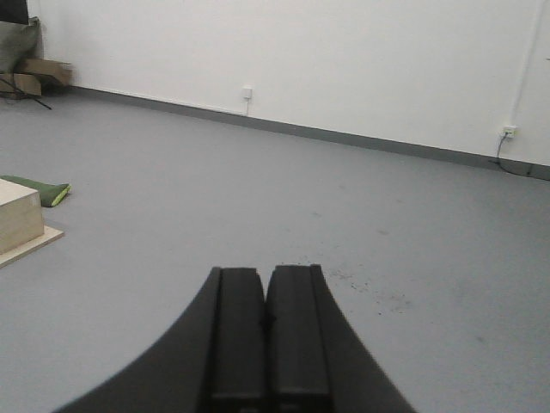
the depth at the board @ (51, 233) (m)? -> 1.873 m
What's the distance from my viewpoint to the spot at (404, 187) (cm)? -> 269.4 cm
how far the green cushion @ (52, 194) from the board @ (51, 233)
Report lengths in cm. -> 38.2 cm
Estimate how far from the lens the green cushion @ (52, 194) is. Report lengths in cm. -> 218.2 cm
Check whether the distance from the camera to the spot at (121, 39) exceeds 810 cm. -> no
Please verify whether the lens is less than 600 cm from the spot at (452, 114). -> yes
